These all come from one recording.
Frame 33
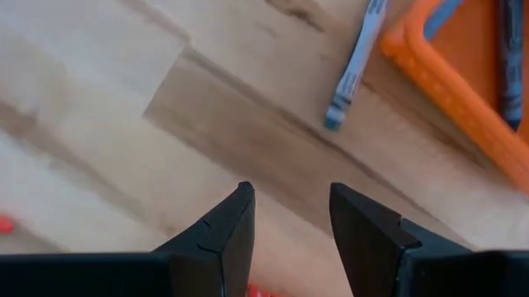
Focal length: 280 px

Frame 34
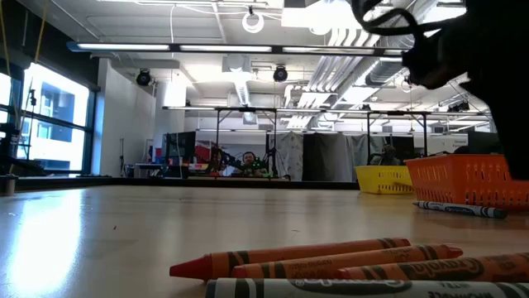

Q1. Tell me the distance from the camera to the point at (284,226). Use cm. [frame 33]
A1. 15.4

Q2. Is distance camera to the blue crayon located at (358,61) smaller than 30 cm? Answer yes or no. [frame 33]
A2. Yes

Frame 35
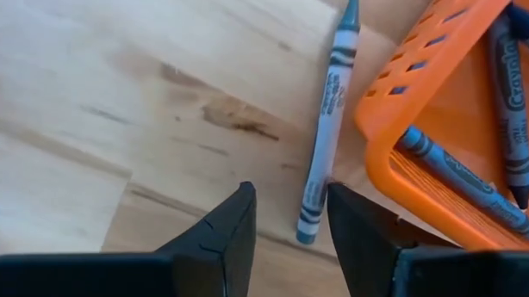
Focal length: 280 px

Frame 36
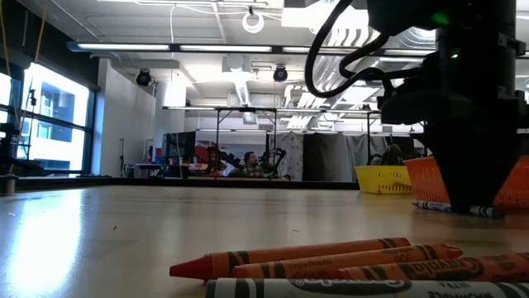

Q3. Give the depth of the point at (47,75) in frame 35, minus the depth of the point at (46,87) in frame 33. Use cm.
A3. -2.8

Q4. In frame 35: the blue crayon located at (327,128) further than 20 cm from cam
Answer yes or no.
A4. No

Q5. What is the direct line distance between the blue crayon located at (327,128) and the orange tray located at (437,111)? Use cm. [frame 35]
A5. 4.4

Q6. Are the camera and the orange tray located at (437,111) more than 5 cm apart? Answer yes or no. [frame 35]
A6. Yes

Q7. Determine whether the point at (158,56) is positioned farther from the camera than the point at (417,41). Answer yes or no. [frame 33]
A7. Yes

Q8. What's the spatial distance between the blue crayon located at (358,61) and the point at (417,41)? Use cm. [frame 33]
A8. 5.1

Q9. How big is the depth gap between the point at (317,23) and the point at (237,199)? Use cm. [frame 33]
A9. 3.6

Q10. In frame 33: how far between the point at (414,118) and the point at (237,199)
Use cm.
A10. 10.3

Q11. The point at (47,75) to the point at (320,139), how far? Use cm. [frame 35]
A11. 10.2

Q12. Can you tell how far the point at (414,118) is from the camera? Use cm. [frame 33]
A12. 13.9

